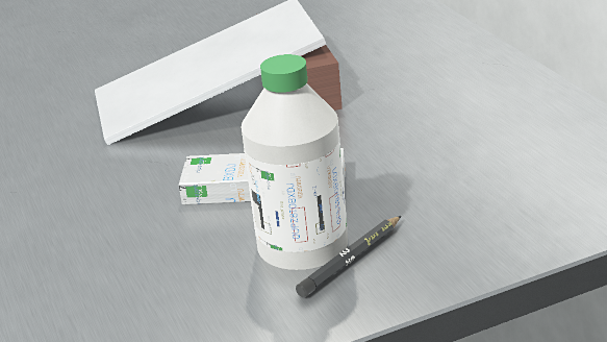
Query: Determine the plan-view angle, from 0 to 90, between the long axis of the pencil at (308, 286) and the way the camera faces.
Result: 45°
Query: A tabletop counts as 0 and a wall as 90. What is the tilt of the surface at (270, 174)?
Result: 90°
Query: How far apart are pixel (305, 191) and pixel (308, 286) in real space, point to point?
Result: 63 mm
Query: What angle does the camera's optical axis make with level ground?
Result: 30°
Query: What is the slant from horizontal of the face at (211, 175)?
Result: 0°
